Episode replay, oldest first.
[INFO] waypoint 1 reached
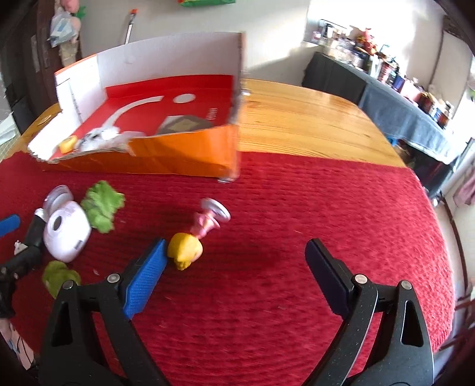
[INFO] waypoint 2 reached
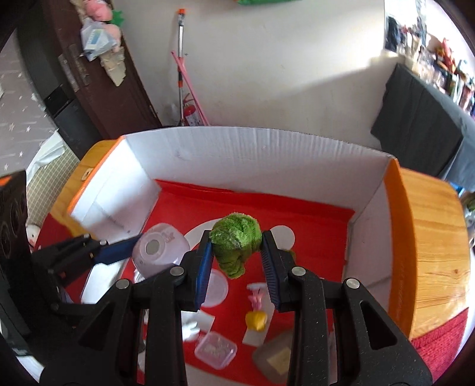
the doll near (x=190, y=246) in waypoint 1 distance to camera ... 113 mm
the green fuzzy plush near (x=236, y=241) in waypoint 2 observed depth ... 104 mm
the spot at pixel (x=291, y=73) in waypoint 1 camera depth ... 944 mm
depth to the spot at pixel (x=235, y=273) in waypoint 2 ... 114 mm
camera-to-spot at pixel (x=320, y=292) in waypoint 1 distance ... 113 mm
